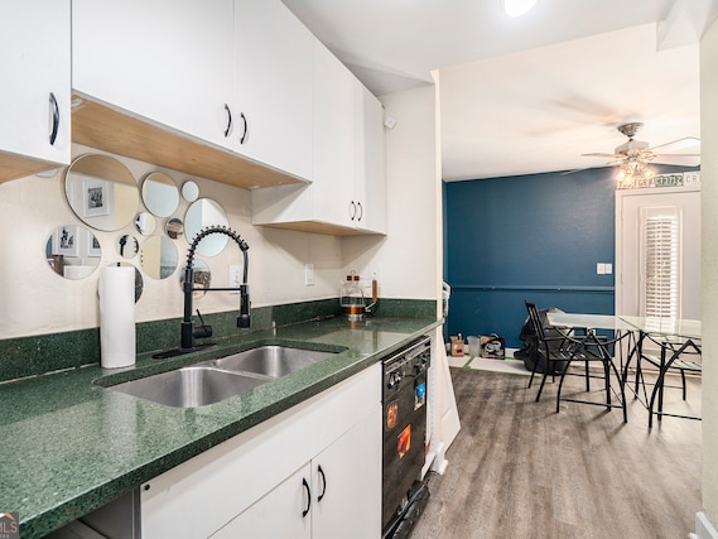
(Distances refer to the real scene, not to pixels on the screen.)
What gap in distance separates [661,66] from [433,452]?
2.78 m

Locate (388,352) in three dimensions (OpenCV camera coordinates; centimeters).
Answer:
(11, 32, 147)

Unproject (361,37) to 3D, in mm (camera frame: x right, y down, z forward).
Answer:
(9, -1120, 1828)

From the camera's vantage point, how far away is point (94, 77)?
84 cm

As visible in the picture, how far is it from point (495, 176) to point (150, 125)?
4983 millimetres

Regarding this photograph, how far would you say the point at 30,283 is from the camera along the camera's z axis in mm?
1006

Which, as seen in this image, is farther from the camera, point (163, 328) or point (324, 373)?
point (163, 328)

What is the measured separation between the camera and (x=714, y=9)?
1548 millimetres

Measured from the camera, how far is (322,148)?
5.67ft

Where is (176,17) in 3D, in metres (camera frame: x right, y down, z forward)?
(-0.51, -0.70, 1.03)

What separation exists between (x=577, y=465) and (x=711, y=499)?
744 mm

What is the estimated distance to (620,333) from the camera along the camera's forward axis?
4561 mm

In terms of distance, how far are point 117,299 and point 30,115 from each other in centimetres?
56

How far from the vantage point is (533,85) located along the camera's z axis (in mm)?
2730

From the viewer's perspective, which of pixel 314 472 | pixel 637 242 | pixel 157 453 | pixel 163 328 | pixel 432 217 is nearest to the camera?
pixel 157 453

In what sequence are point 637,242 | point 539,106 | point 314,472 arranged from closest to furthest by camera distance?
point 314,472 → point 539,106 → point 637,242

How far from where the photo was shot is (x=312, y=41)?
1643mm

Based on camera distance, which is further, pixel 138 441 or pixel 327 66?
pixel 327 66

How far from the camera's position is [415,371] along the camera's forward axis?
182 centimetres

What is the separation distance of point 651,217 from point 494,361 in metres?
2.50

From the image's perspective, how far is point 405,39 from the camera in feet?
6.02

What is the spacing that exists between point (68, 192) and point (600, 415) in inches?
148

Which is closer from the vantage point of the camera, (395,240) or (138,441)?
(138,441)
